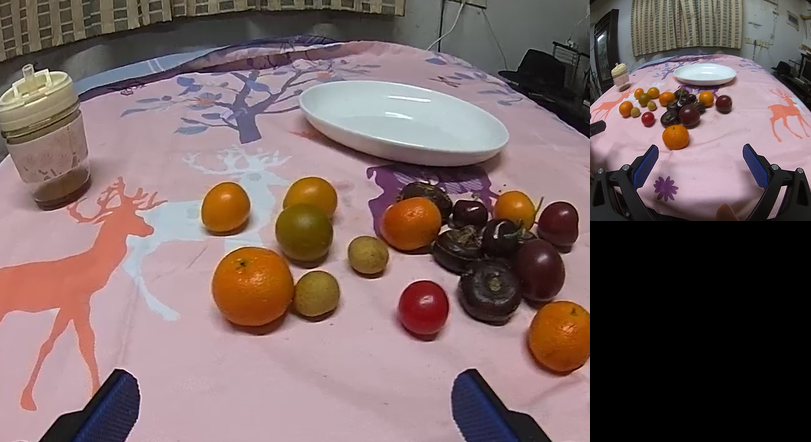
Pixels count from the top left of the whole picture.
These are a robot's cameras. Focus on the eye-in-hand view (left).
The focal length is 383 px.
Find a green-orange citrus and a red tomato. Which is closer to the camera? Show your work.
Green-orange citrus: pixel (304, 230), depth ≈ 24.0 cm
Red tomato: pixel (424, 308), depth ≈ 19.7 cm
Compare the depths: 19.7 < 24.0
Answer: red tomato
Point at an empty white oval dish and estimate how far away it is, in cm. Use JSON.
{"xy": [403, 122], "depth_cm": 45.4}
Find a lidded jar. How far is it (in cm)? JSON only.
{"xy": [45, 140], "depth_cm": 26.8}
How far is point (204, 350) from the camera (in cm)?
19.9
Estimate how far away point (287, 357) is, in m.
0.197
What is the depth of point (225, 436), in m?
0.161
